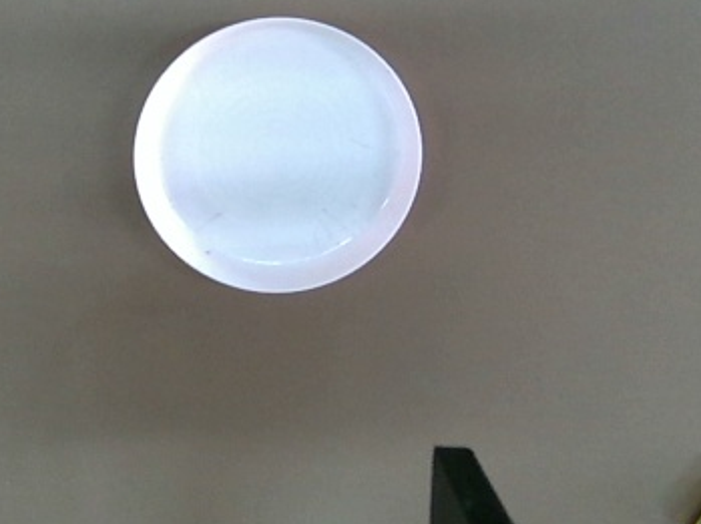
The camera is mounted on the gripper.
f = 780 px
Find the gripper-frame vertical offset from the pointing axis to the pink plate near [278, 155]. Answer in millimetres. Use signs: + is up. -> 36
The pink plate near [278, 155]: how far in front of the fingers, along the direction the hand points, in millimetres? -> 357
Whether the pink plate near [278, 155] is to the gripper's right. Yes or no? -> Yes
